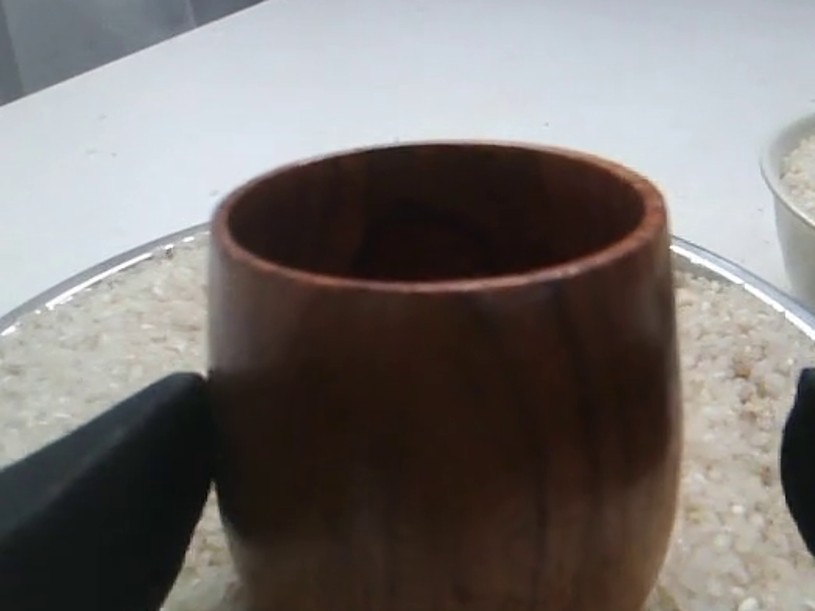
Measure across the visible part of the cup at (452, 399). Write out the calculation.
Real size ≈ 6.6 cm
Edge pixels: (211, 399), (680, 399)
Size in pixels = 680 - 211 = 469 px
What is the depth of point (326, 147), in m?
0.374
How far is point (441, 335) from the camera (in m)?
0.088
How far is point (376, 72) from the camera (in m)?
0.457
